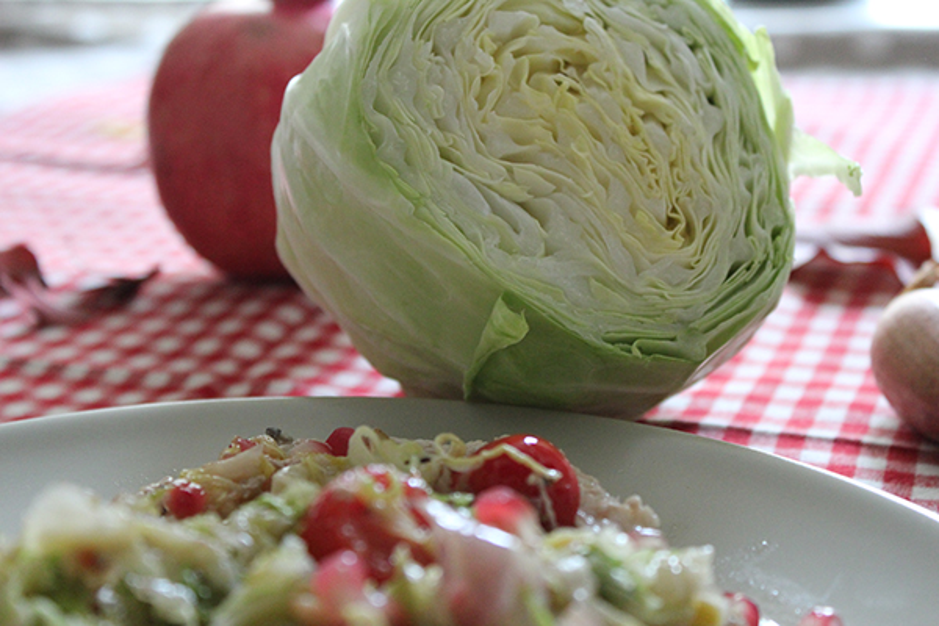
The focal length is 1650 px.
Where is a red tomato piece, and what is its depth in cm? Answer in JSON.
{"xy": [363, 520], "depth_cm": 34.4}
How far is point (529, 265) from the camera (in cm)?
45.4
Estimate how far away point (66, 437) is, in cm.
44.1
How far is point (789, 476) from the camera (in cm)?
41.4
